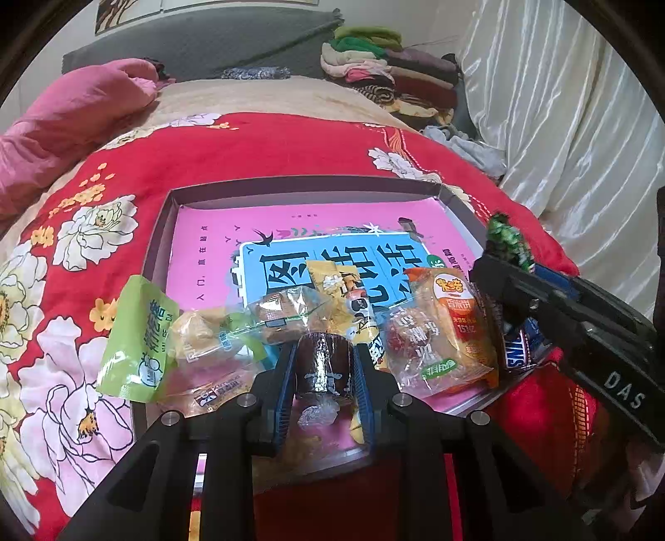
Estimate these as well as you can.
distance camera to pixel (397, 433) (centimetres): 6.7
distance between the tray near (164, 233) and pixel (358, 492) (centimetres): 21.6
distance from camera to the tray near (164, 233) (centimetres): 16.9
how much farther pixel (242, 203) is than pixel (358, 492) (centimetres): 12.2
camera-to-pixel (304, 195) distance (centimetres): 23.9
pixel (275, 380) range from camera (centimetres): 9.0
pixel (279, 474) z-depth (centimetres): 8.9
